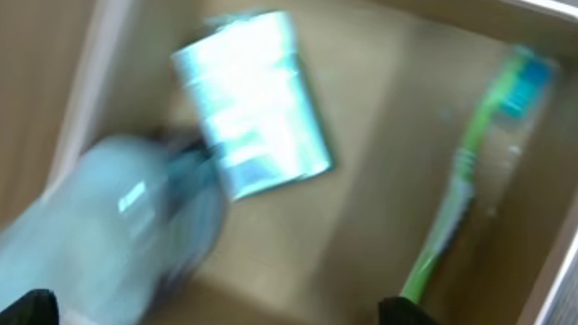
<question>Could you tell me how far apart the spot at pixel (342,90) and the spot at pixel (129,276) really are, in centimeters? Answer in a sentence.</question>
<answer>The 3D distance between the spot at pixel (342,90) and the spot at pixel (129,276) comes to 15.0 cm.</answer>
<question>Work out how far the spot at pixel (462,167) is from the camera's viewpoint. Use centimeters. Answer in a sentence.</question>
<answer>The distance from the camera to the spot at pixel (462,167) is 28.5 cm.</answer>
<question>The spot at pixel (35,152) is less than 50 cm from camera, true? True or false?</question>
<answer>True</answer>
